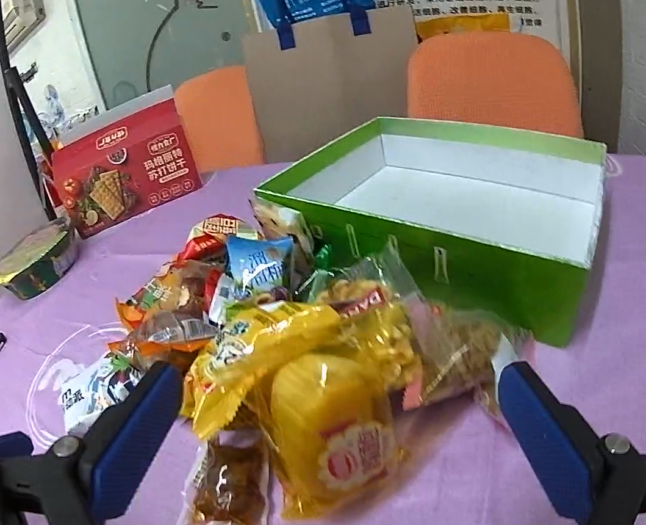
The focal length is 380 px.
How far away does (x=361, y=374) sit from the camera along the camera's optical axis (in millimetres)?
134

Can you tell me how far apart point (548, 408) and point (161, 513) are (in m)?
0.21

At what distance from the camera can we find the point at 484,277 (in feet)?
0.70

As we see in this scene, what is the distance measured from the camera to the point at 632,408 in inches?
5.93

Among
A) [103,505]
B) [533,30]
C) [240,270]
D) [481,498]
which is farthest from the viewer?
[533,30]

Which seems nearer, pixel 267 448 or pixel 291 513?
pixel 291 513

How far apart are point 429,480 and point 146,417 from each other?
14.6 cm

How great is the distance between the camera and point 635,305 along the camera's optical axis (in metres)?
0.20

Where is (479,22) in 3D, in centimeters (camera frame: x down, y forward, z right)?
(-64.2, 79.0, 41.1)

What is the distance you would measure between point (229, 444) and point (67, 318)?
0.30m

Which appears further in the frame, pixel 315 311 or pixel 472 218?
pixel 472 218

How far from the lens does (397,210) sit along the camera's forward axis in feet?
1.24

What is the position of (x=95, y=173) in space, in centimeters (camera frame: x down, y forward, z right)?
(-13.3, 48.3, -34.6)

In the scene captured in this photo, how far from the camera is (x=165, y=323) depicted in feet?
0.73

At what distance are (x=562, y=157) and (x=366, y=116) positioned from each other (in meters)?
0.58

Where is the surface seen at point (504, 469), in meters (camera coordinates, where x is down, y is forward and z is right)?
(0.107, 0.155, 0.092)

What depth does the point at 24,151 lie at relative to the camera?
623 millimetres

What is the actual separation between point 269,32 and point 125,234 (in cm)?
58.5

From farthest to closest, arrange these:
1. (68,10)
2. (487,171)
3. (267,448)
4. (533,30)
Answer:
1. (68,10)
2. (533,30)
3. (487,171)
4. (267,448)

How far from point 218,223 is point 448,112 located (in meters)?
0.55

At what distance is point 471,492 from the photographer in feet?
0.50

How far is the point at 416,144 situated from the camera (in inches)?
16.62

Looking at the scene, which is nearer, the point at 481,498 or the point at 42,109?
the point at 481,498
